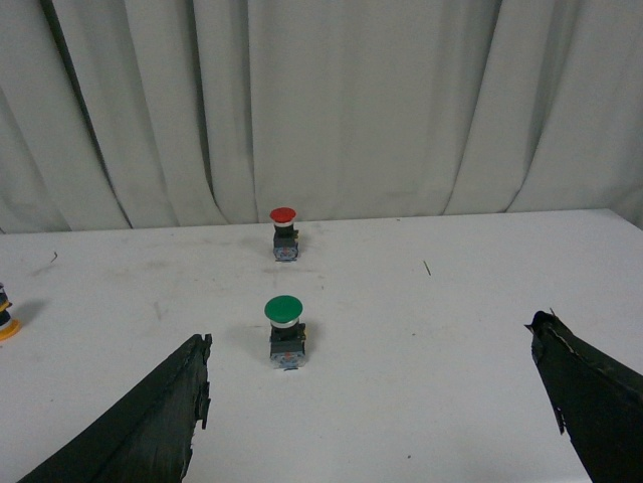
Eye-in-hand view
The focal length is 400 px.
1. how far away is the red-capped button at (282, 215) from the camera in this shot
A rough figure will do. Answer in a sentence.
The estimated depth of the red-capped button at (282, 215) from the camera is 58cm.
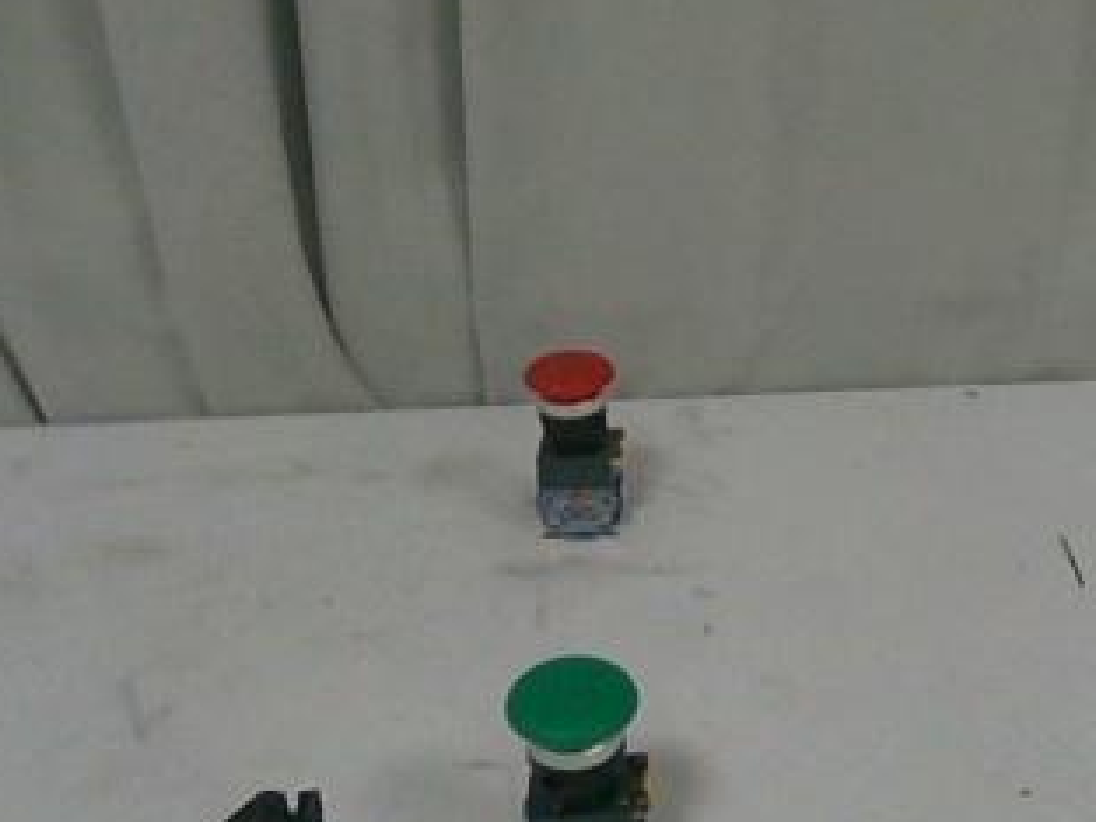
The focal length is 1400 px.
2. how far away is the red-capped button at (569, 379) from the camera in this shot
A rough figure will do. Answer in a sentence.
The estimated depth of the red-capped button at (569, 379) from the camera is 58cm.
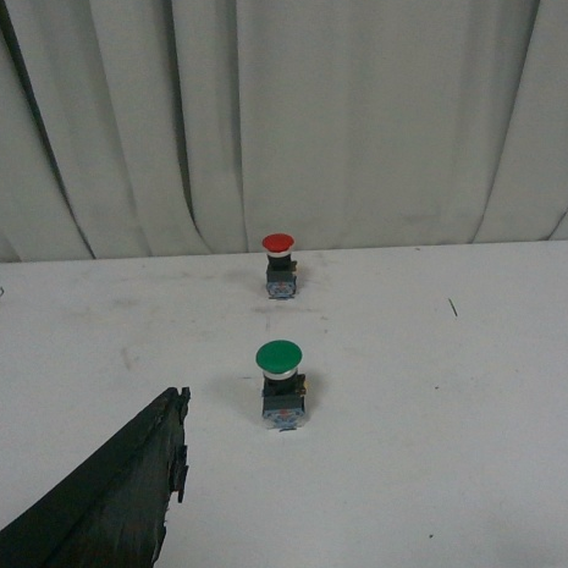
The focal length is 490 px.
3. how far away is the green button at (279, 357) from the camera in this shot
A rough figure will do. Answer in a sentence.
The estimated depth of the green button at (279, 357) from the camera is 40cm.
